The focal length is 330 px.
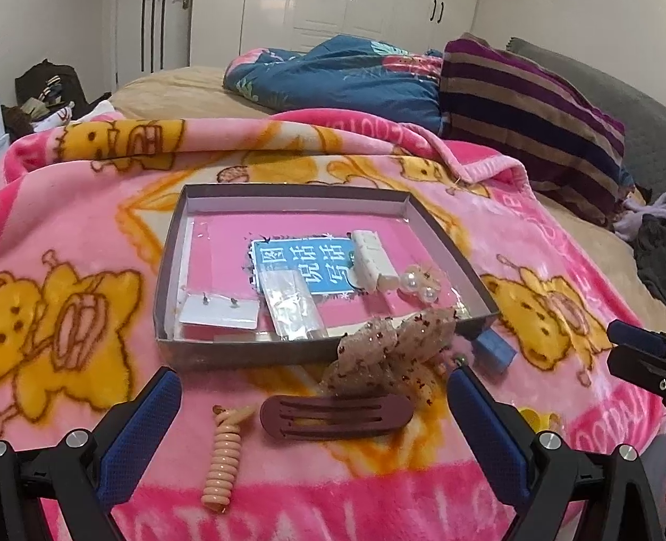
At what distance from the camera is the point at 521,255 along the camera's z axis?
1.467 feet

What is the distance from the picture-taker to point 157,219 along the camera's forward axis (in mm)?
348

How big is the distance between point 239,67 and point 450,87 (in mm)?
627

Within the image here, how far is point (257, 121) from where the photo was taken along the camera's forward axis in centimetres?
48.7

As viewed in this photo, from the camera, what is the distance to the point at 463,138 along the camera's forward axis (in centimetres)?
68.9

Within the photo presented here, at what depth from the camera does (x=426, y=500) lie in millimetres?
185

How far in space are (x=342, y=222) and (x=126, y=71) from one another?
3290 mm

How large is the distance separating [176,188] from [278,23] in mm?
2394

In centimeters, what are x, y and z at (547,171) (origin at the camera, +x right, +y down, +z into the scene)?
(54.1, -25.0, 66.9)

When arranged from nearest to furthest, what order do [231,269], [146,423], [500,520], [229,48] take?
[146,423], [500,520], [231,269], [229,48]

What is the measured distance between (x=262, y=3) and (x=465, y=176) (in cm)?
234.8

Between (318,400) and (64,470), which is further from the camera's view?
(318,400)

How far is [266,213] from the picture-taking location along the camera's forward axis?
39.6cm

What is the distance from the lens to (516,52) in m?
1.590

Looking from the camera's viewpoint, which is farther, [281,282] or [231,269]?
[231,269]

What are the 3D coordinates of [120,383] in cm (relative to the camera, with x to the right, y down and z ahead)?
(-15.8, 8.5, 19.7)

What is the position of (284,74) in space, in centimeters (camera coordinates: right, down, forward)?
(-11.4, -49.6, 71.3)

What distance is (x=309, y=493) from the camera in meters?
0.178

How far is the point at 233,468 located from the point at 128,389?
0.101 metres

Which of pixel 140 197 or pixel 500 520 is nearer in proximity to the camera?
pixel 500 520

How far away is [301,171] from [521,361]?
41.1cm

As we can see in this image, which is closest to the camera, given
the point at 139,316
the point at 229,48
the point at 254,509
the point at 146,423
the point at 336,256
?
the point at 146,423

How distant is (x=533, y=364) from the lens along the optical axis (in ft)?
0.954
